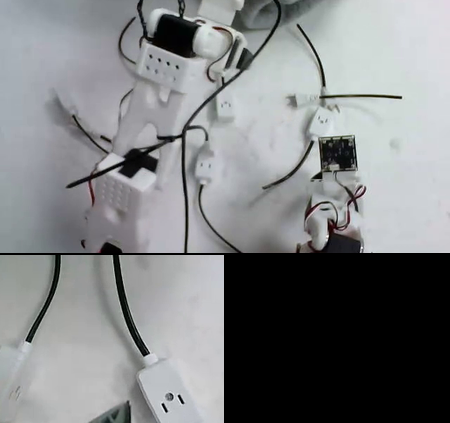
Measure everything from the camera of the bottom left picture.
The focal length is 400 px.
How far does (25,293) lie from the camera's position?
28.1 centimetres

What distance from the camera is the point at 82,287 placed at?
0.28 meters

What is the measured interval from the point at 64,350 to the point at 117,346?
3.6 cm

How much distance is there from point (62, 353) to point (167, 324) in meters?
0.07

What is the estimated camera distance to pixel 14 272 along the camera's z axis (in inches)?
11.10

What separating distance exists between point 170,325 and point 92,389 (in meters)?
0.07

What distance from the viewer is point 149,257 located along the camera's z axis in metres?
0.28

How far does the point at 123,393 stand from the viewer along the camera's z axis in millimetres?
272

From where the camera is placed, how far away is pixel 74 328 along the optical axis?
27.5cm

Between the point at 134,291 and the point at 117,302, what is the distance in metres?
0.01

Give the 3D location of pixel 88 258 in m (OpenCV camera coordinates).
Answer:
(-0.016, -0.057, 0.279)

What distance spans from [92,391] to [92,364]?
1.8 centimetres

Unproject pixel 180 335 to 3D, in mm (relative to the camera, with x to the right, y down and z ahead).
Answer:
(48, -2, 272)

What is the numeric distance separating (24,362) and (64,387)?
0.03 meters

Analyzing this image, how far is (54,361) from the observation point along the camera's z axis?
27.5 centimetres

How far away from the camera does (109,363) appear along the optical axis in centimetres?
27.3

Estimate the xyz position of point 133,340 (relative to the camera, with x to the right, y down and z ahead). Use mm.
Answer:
(15, 1, 267)

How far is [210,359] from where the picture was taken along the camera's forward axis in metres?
0.27
